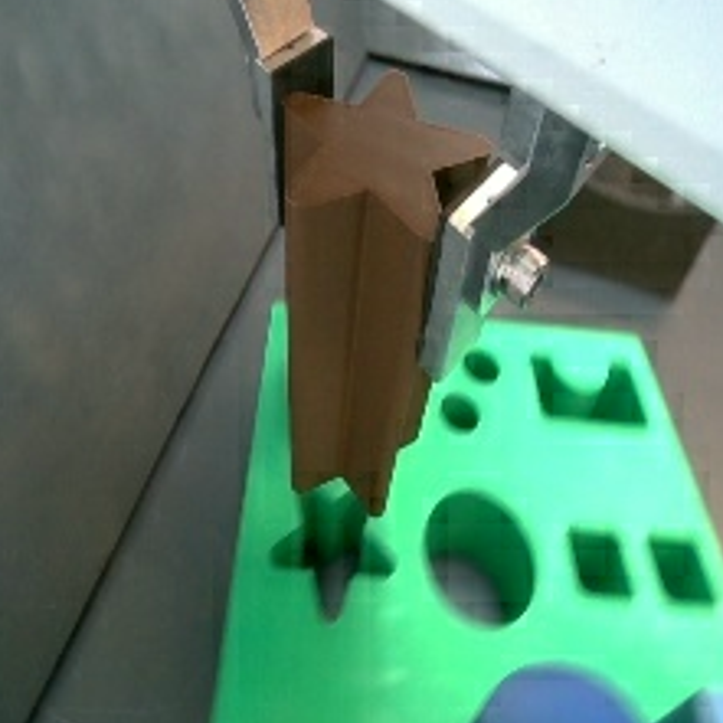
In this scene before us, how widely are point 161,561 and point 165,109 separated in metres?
0.233

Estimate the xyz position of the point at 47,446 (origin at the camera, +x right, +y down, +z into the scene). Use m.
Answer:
(-0.161, 0.033, 0.253)

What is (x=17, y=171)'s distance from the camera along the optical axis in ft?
0.875

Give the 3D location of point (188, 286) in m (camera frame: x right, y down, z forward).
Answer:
(-0.118, -0.038, 0.343)

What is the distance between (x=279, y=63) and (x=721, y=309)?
17.18 inches

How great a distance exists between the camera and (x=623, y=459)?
27.8 centimetres

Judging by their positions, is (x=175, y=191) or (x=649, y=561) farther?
(x=175, y=191)

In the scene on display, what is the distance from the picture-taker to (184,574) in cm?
27.3

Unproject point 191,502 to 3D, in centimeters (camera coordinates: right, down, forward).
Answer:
(-10.0, 6.2, 29.6)

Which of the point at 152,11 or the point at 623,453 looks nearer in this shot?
the point at 623,453

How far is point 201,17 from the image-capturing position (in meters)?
0.402

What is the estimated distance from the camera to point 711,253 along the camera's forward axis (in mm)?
473

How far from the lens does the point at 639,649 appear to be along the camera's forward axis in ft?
0.738

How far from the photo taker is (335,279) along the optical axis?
0.136 m

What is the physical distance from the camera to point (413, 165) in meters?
0.129

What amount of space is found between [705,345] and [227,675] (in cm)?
39.5

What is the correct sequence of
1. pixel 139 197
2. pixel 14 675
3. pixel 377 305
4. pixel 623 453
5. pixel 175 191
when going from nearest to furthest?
pixel 377 305
pixel 14 675
pixel 623 453
pixel 139 197
pixel 175 191

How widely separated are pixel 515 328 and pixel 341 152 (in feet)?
0.721

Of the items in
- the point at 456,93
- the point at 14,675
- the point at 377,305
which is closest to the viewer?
the point at 377,305

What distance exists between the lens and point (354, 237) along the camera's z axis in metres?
0.129

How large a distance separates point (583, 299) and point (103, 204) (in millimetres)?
360

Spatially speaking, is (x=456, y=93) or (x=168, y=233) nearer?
(x=168, y=233)

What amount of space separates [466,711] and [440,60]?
0.550 metres
